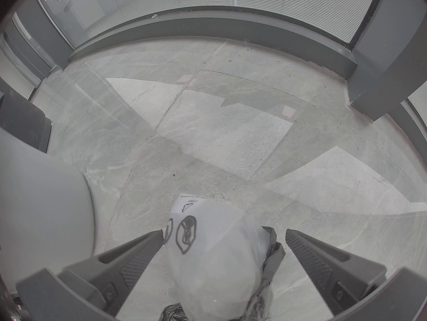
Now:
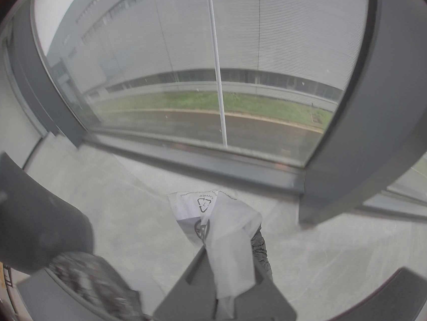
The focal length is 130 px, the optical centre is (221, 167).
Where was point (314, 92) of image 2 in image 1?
out of view
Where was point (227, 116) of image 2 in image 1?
out of view
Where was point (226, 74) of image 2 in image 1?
out of view
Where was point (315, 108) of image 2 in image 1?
out of view
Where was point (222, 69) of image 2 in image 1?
out of view
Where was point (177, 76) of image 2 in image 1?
out of view
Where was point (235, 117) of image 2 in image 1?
out of view
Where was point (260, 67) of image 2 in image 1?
out of view
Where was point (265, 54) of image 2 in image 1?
out of view
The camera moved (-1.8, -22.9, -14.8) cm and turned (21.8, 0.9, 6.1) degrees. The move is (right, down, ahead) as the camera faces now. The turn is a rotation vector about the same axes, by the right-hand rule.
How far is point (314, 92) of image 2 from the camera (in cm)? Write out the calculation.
Same point in image 1: out of view, so can't triangulate
Depth ≈ 20.6 cm
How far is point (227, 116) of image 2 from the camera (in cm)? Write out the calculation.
Same point in image 1: out of view, so can't triangulate
Depth ≈ 33.1 cm
